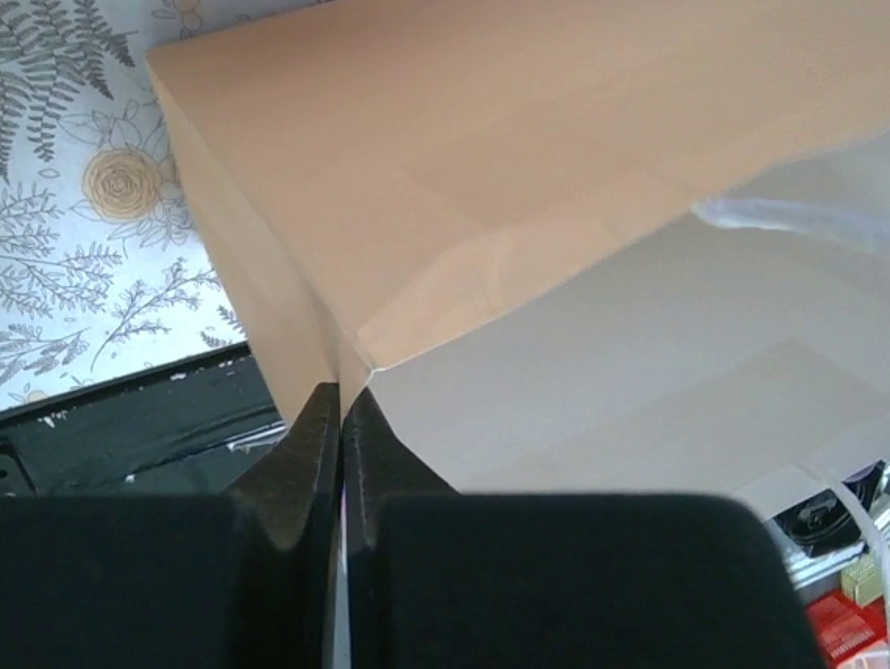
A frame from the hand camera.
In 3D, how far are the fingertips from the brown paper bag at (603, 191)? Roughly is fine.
About 7cm straight-line.
